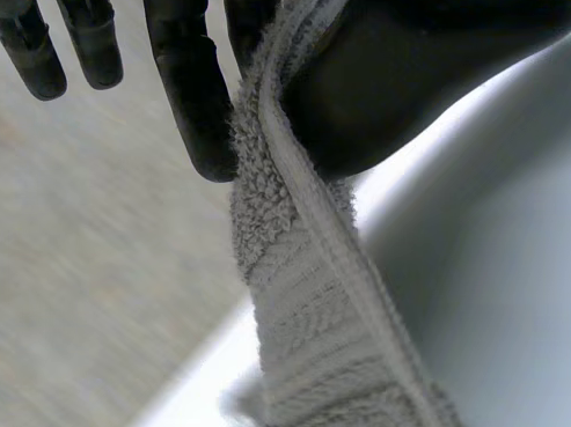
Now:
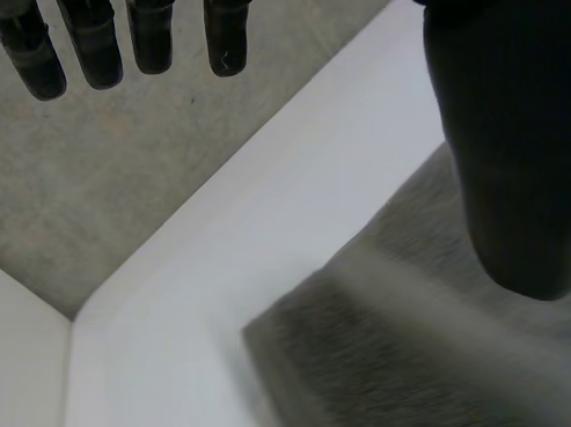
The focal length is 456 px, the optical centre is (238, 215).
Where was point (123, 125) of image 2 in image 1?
[115, 296]
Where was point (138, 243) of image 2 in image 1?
[131, 423]
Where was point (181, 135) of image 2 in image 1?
[175, 302]
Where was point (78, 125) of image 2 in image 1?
[69, 299]
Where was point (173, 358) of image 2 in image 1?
out of view
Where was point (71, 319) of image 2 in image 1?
out of view
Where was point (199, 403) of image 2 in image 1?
out of view
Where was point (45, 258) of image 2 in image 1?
out of view
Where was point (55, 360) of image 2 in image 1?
out of view
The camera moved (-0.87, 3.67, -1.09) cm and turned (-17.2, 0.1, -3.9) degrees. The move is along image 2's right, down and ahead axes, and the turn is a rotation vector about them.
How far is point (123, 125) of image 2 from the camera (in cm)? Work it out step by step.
Match in image 1: (115, 296)
Lens distortion: small
With the camera's turn undone = (115, 296) rotated by (17.2, -0.1, 3.9) degrees = (114, 150)
Shift in y = 150 - 125 = 25 px
Pixels from centre = 150 - 215 = -65 px
Depth = (focal length * move down - pixels from centre * move ahead) / shift = (456 * 3.67 - (-65) * (-1.09)) / 25 = (1673.52 - 70.85) / 25 = 1602.67 / 25 = 64.1 cm
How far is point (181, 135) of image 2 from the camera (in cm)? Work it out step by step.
Match in image 1: (175, 302)
Lens distortion: small
With the camera's turn undone = (175, 302) rotated by (17.2, -0.1, 3.9) degrees = (174, 159)
Shift in y = 159 - 135 = 24 px
Pixels from centre = 159 - 215 = -56 px
Depth = (focal length * move down - pixels from centre * move ahead) / shift = (456 * 3.67 - (-56) * (-1.09)) / 24 = (1673.52 - 61.04) / 24 = 1612.48 / 24 = 67.2 cm
